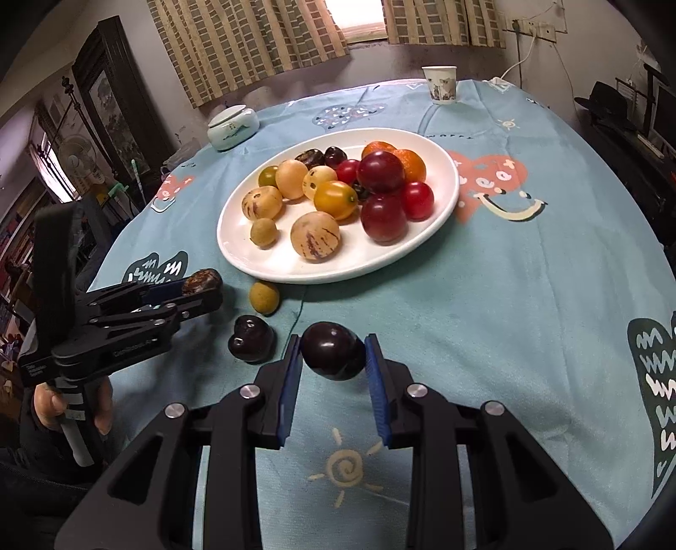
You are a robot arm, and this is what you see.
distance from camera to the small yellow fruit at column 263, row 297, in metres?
0.199 metres
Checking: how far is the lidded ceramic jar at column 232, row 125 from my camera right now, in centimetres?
50.1 centimetres
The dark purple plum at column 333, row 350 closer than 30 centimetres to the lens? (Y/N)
Y
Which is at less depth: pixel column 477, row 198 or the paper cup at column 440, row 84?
Pixel column 477, row 198
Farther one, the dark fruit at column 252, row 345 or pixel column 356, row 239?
Pixel column 356, row 239
